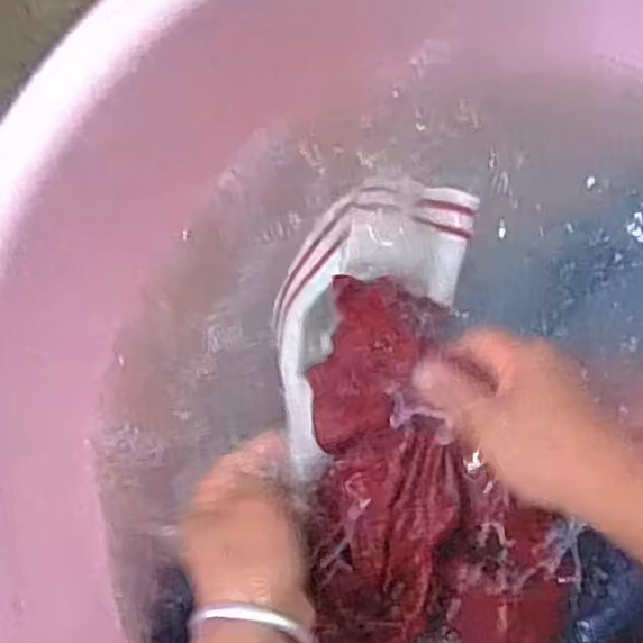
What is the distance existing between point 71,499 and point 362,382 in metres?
0.172

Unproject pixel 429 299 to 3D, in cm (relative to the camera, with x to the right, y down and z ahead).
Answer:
(6.6, -1.1, 47.2)

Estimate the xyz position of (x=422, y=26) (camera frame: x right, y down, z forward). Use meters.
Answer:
(0.060, -0.163, 0.480)

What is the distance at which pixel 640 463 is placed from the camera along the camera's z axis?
0.351 m

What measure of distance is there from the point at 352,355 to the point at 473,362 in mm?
66

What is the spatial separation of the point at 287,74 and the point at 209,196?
0.082m

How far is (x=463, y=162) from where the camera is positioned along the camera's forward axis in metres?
0.488

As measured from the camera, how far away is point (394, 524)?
1.361 feet

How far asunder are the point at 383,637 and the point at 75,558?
0.175m

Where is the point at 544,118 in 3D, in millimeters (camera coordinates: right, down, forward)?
(133, -116, 481)

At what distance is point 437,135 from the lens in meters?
0.494

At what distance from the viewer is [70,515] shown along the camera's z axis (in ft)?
1.427

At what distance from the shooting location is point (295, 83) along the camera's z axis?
0.492 m

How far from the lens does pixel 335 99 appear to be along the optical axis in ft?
1.627

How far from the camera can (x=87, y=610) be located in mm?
423

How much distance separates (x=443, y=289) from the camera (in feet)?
1.546
